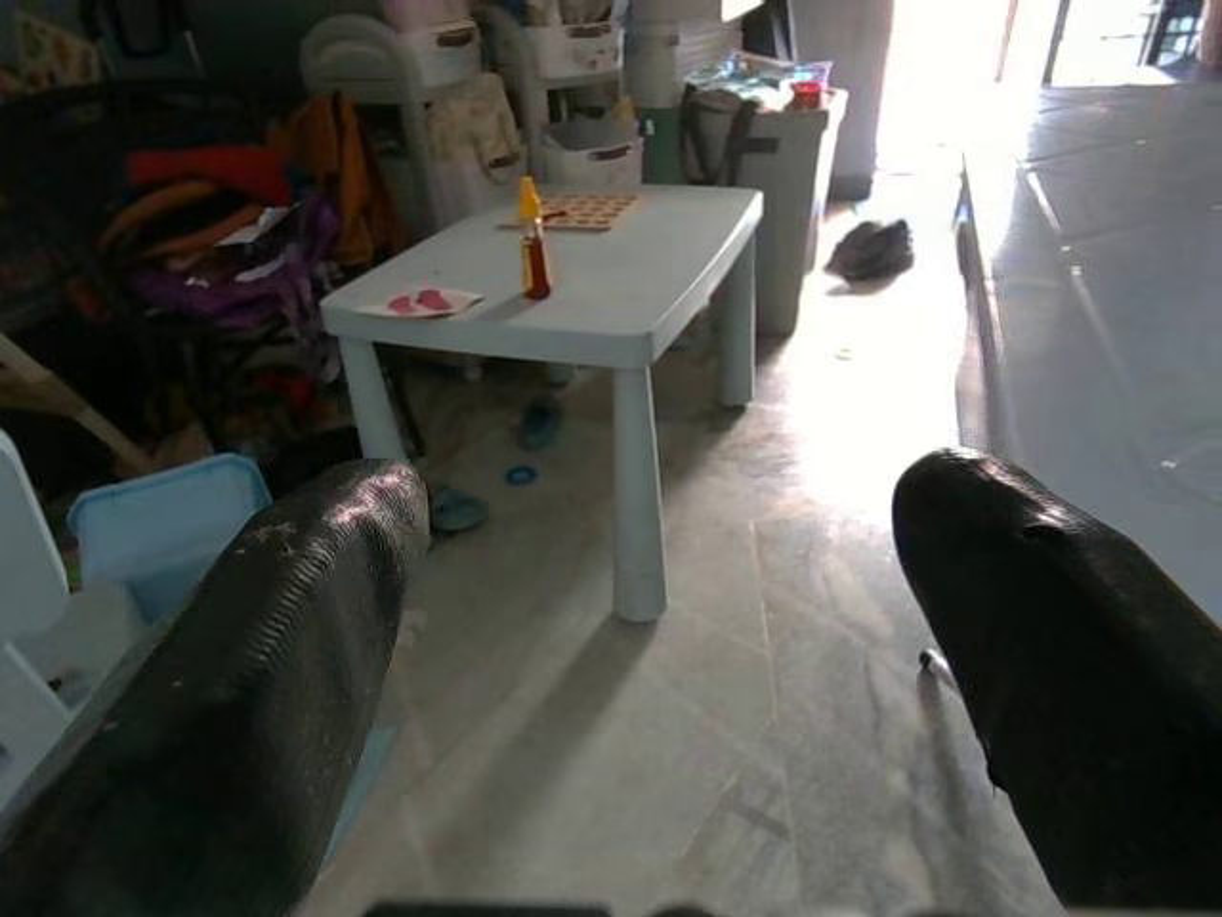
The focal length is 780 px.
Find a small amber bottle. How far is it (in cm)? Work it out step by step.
Location: (537, 272)
Edge pixels: (529, 176), (538, 298)
Apparent span = √((538 − 529)² + (298 − 176)²) = 122 px
Physical span ≈ 15.5 cm
Distance = focal length × physical span ÷ apparent span = 780 × 15.5 ÷ 122 = 99.1 cm
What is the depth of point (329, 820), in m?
0.073
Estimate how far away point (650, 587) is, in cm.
113.0
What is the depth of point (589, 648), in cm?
112.2
